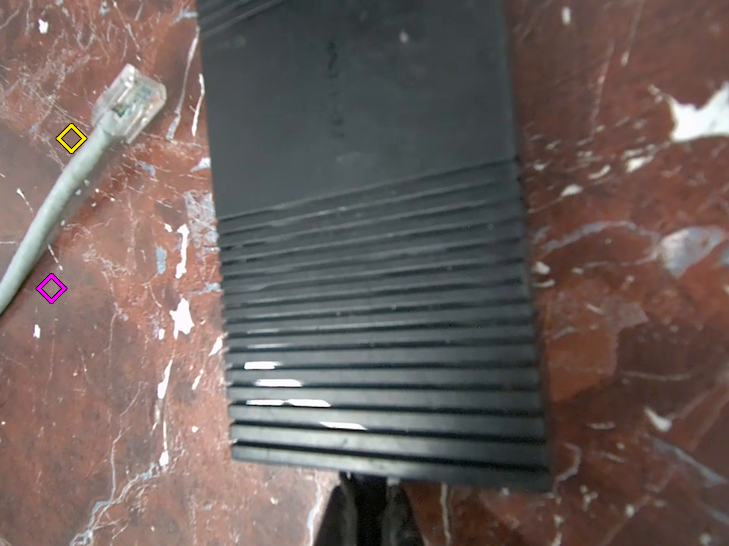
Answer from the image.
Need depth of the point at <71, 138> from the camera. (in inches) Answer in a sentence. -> The camera is 6.2 inches from the point at <71, 138>.
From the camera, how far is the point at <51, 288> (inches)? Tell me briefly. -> Around 6.5 inches.
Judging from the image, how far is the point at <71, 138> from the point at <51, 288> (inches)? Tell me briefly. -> Looks like 2.2 inches.
